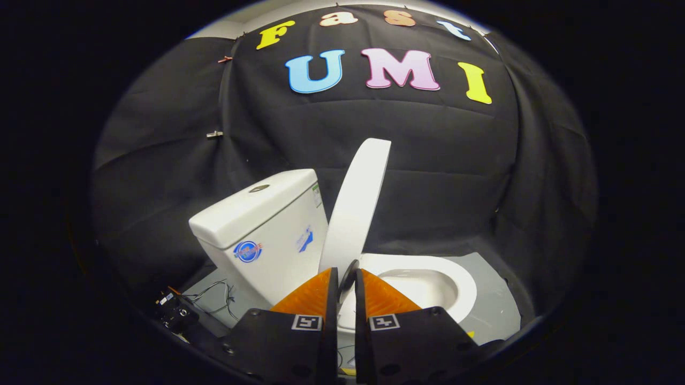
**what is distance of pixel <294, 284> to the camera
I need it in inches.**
Roughly 12.4 inches from the viewpoint.

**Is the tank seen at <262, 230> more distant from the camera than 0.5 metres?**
no

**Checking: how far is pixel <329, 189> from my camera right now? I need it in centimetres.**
That's 85.3 centimetres.

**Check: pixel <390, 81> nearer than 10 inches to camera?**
no

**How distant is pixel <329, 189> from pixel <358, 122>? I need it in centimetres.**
roughly 38.5 centimetres

